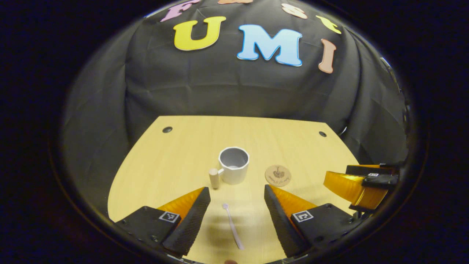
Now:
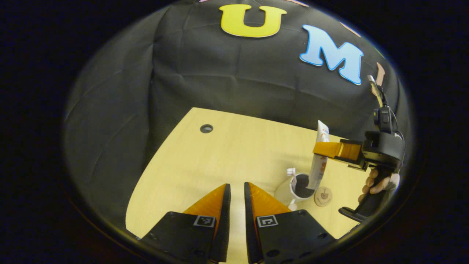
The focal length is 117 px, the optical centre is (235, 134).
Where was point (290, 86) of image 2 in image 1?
[232, 83]
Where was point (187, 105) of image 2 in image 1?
[155, 114]
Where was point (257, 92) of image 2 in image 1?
[206, 94]
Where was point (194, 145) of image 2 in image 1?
[155, 142]
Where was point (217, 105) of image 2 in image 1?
[178, 111]
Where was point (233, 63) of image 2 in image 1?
[183, 74]
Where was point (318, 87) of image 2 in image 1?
[259, 78]
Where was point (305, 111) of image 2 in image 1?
[251, 102]
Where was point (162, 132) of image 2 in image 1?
hidden
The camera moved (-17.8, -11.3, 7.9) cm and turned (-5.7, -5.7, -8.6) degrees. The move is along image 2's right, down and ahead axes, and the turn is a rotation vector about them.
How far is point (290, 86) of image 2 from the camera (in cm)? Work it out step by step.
Same point in image 1: (232, 83)
Lens distortion: too large to triangulate
Depth by eye ≈ 49.2 cm
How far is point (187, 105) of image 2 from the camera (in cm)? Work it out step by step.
Same point in image 1: (155, 114)
Lens distortion: too large to triangulate
Depth by eye ≈ 69.2 cm
